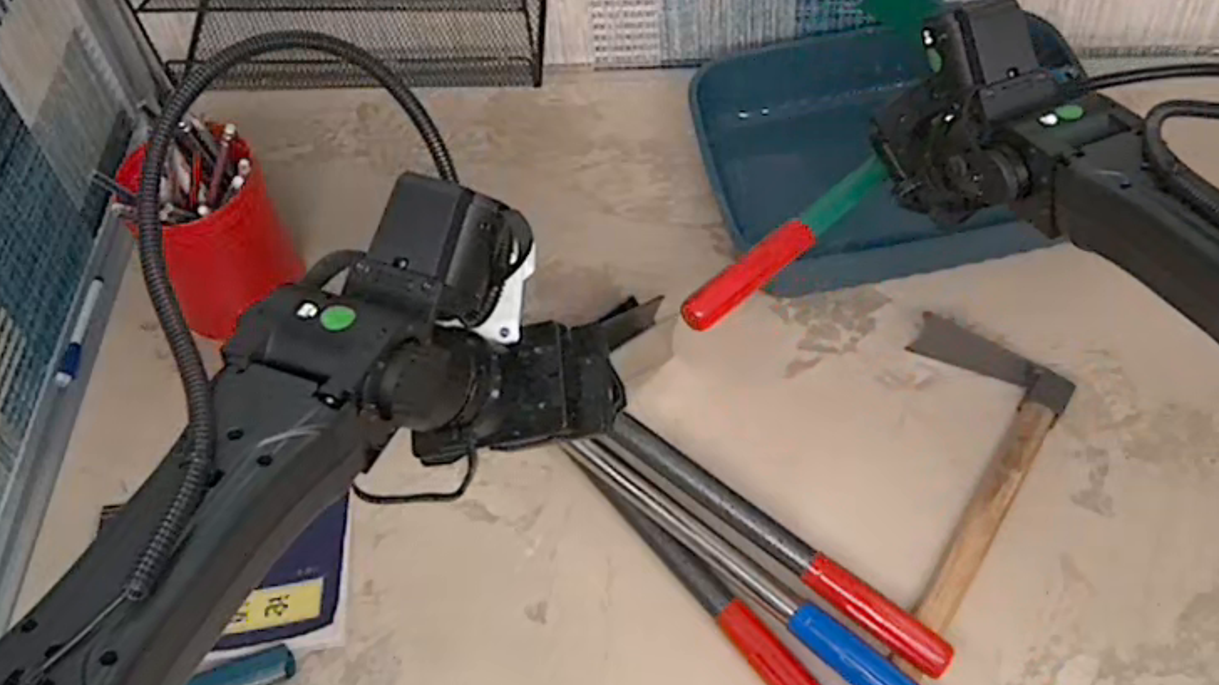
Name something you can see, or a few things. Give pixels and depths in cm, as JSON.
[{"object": "chrome hoe blue grip", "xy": [864, 667], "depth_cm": 82.1}, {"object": "wooden handle dark hoe", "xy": [1045, 394], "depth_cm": 98.2}]
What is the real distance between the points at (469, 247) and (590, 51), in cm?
62.7
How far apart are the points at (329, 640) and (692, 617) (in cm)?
25.2
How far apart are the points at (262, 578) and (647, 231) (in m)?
0.636
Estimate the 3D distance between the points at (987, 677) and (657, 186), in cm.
49.6
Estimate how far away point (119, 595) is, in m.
0.452
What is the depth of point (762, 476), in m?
0.967
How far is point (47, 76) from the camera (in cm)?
112.2
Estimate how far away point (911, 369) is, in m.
1.030
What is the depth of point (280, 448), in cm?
52.1
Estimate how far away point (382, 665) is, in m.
0.879
